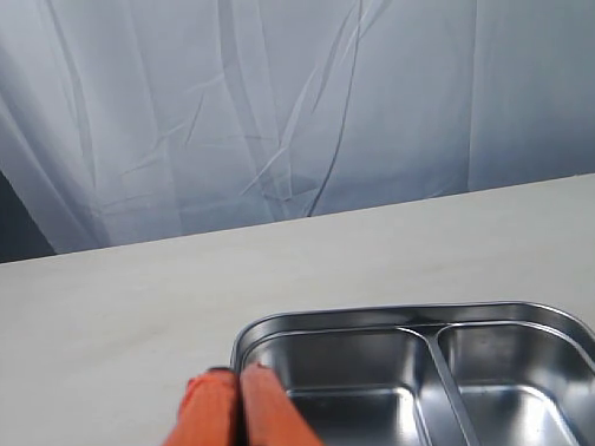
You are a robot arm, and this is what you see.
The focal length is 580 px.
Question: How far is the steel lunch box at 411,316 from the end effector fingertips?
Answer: I'd put it at 30.8 centimetres.

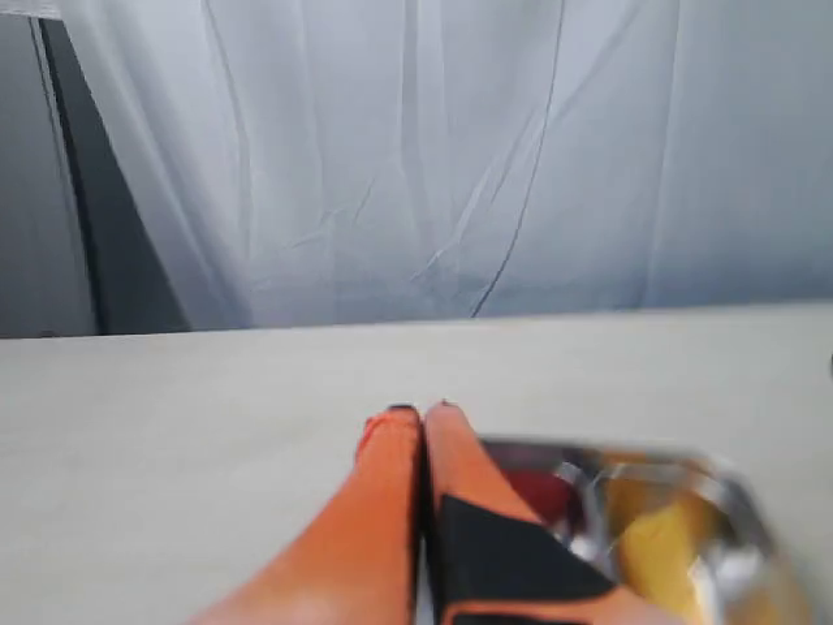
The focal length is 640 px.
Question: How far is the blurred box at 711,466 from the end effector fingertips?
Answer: I'd put it at 34.6 centimetres.

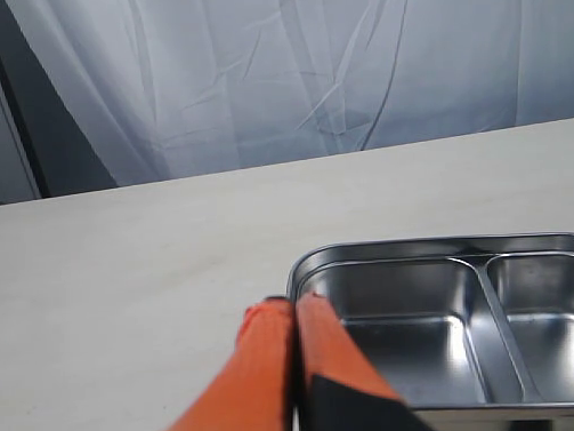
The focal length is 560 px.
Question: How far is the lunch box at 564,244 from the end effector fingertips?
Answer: I'd put it at 33.4 centimetres.

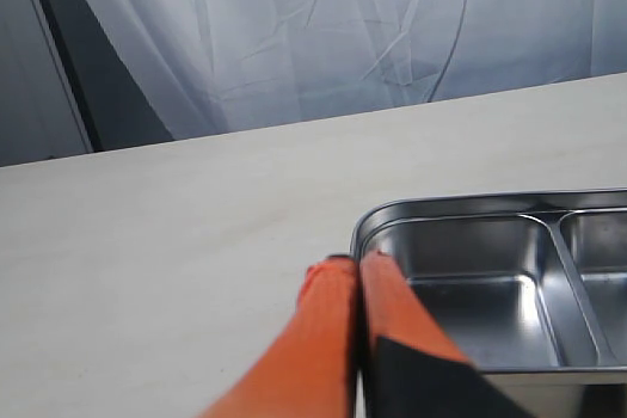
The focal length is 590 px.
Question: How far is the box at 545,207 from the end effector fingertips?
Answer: I'd put it at 31.2 centimetres.

